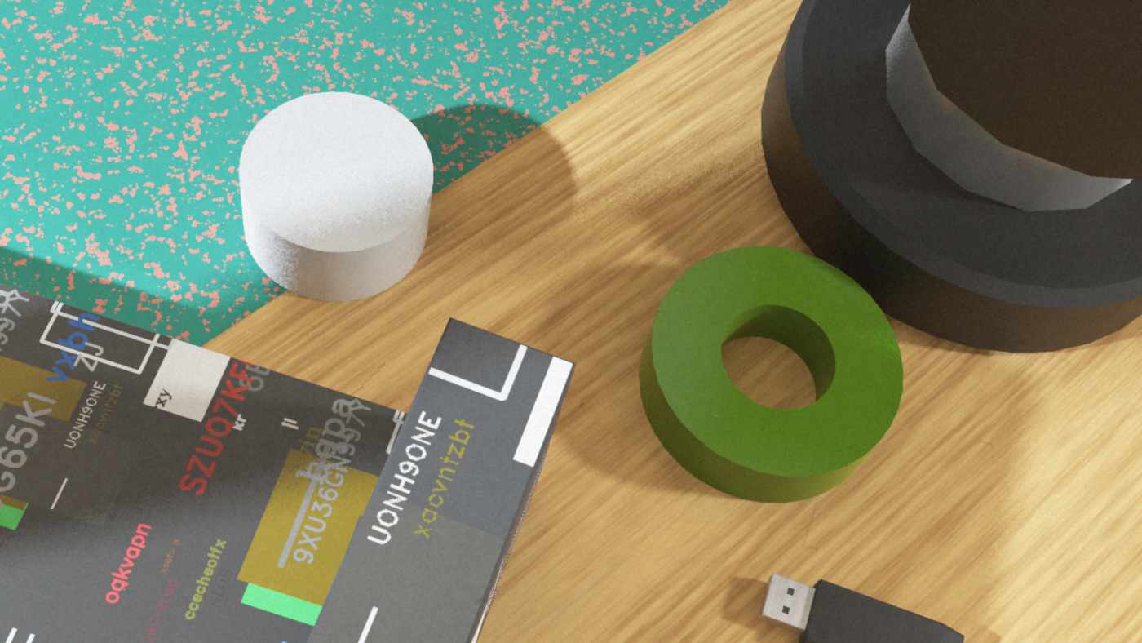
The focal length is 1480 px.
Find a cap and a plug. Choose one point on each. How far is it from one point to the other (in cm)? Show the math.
Cap: at (335, 195), depth ≈ 39.7 cm
Plug: at (845, 615), depth ≈ 38.2 cm
Offset in the image plane ≈ 17.3 cm
Depth offset = 39.7 - 38.2 = 1.5 cm
Total distance = √(offset in the image plane² + depth offset²) = √(17.3² + 1.5²) = 17.4 cm
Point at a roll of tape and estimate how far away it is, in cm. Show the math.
Location: (747, 430)
Edge pixels: (655, 318), (885, 433)
Size in pixels = √((885 - 655)² + (433 - 318)²) = 257 px
Real size ≈ 6.9 cm
Depth = focal length × real size / size in pixels = 1480 × 6.9 / 257 = 39.7 cm
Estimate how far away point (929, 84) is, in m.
0.408
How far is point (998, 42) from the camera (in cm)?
34.5
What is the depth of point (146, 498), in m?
0.355
